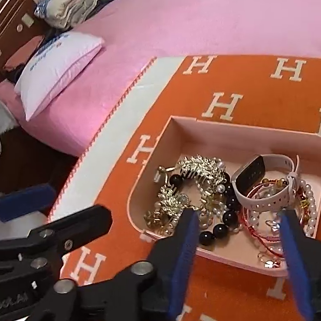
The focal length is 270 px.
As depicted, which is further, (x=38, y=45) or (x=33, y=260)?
(x=38, y=45)

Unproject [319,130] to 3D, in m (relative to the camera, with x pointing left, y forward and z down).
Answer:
(-0.173, 0.254, -0.034)

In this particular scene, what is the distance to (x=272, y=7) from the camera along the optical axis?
66.2 cm

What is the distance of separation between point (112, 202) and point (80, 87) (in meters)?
0.64

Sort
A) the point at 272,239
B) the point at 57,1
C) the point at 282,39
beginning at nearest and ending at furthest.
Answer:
1. the point at 272,239
2. the point at 282,39
3. the point at 57,1

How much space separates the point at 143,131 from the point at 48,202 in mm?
210

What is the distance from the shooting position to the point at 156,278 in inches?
3.12

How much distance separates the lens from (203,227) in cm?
25.7

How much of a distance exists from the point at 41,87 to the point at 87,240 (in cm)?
87.1

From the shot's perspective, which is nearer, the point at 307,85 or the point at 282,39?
the point at 307,85

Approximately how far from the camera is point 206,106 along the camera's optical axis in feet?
1.16

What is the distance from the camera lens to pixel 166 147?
29.8 cm

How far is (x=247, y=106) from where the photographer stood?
0.32 m

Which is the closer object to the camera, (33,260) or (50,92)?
(33,260)

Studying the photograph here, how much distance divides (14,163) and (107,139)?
109.0cm

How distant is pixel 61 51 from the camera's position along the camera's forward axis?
89.0cm

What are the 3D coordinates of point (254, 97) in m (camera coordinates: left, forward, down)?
(-0.120, 0.324, -0.083)

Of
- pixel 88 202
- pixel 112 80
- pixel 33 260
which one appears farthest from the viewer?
pixel 112 80

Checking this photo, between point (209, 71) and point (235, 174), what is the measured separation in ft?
0.72

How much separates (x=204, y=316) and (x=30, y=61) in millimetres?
1098

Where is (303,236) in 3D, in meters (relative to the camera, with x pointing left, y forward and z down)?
(-0.052, 0.086, 0.030)

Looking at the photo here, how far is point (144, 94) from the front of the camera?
0.44 m

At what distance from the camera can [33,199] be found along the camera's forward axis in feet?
0.63
